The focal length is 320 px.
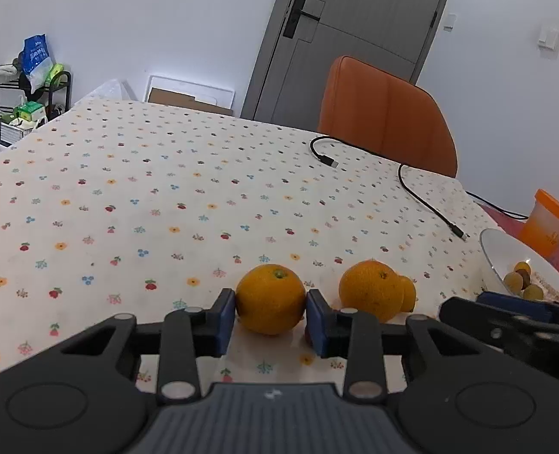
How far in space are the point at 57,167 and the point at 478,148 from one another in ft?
4.653

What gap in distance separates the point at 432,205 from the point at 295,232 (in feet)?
0.887

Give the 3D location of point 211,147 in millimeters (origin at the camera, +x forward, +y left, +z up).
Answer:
(363, 80, 94)

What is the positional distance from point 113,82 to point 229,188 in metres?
1.472

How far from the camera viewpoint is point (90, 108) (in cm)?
36.3

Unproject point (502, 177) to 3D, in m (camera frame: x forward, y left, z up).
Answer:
(1.006, -0.860, 0.186)

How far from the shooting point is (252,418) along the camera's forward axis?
0.052 m

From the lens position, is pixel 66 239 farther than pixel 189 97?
No

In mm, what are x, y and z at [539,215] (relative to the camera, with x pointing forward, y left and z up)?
(426, -458, 18)

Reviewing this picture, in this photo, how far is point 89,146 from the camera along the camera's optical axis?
0.917 ft

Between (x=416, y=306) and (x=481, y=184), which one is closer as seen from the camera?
(x=416, y=306)

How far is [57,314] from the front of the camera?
0.134 metres

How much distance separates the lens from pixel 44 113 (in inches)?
46.12

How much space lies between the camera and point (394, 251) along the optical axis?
0.287 m

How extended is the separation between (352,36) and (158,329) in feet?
5.816

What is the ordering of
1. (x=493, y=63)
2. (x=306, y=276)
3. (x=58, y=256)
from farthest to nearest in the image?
(x=493, y=63) > (x=306, y=276) > (x=58, y=256)

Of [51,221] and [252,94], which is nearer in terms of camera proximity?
[51,221]

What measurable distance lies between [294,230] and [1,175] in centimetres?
26.8

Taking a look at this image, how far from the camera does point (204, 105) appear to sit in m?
1.534

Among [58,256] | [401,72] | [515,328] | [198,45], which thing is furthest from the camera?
[401,72]

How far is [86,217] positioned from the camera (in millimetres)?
200

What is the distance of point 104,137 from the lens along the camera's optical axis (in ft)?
1.003

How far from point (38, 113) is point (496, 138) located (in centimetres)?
205.3
